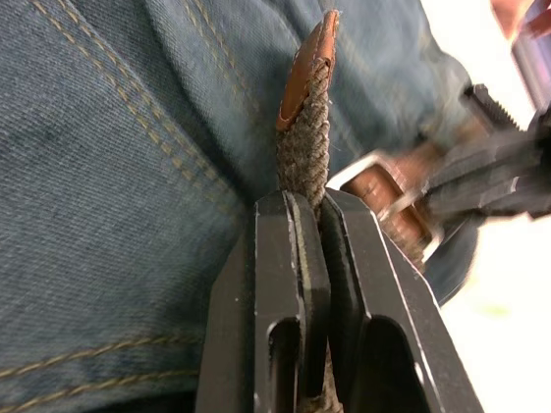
<question>The point at 165,91 — depth?
A) 4.8 centimetres B) 10.3 centimetres C) 7.0 centimetres</question>
<answer>B)</answer>
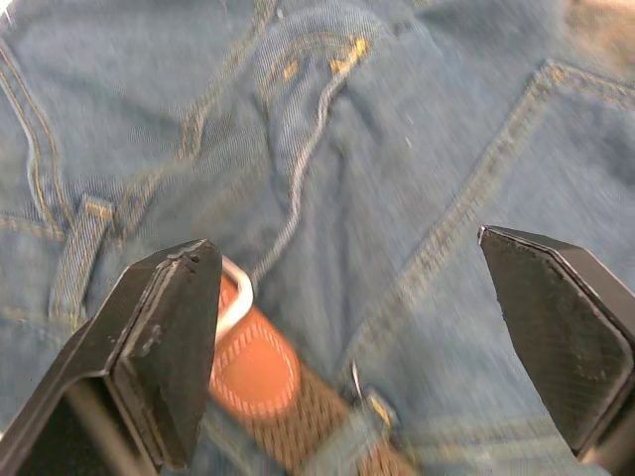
<question>The point at 211,262 — depth?
A) 4.2 centimetres B) 9.0 centimetres</question>
<answer>B)</answer>
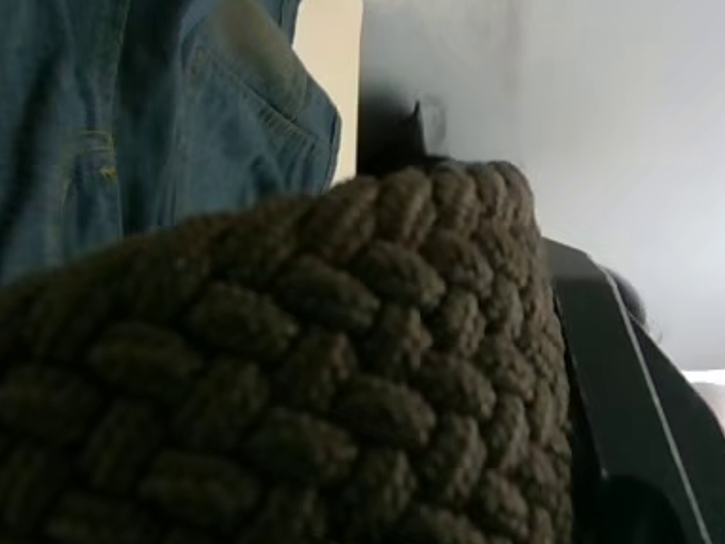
<question>The point at 568,398 — depth?
A) 2.0 centimetres B) 6.6 centimetres C) 4.4 centimetres D) 3.0 centimetres</question>
<answer>B)</answer>
